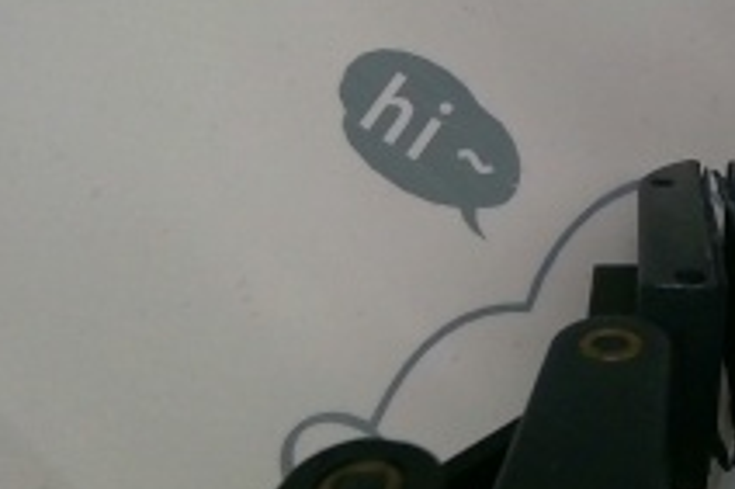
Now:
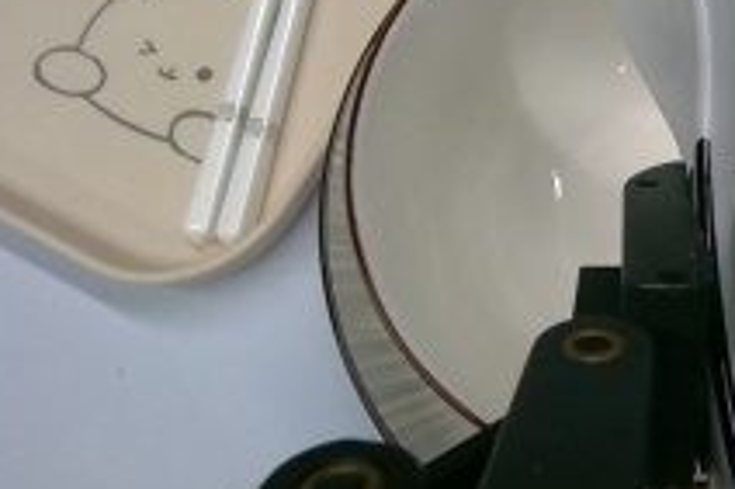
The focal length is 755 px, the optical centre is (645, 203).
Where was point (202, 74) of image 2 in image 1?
out of view
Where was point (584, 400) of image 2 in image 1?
on the gripper
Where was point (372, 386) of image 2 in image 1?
out of view
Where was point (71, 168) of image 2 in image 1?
out of view
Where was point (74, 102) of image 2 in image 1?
out of view
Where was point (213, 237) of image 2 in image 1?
out of view
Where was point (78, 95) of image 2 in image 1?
out of view
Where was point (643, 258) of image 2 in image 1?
on the gripper
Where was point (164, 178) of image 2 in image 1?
out of view
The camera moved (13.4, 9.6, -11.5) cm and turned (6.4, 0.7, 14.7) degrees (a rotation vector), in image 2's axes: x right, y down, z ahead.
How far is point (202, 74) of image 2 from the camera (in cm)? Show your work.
Same point in image 1: out of view, so can't triangulate
Estimated depth ≈ 21.2 cm
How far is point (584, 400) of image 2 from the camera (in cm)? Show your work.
Same point in image 1: it moves with the camera, so can't triangulate
Estimated depth ≈ 6.5 cm
